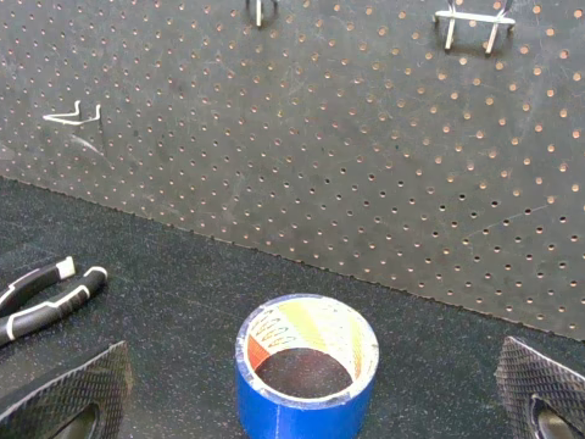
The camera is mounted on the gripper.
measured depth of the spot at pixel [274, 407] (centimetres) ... 20.9
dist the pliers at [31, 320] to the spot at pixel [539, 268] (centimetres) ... 40.1
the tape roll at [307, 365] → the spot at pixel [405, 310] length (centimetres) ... 11.2
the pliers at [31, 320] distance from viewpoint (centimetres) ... 30.2
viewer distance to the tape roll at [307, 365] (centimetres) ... 29.6
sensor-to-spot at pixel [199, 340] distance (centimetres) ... 31.2
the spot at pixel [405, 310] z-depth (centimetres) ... 35.6
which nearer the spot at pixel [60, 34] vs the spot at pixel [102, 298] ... spot at pixel [102, 298]
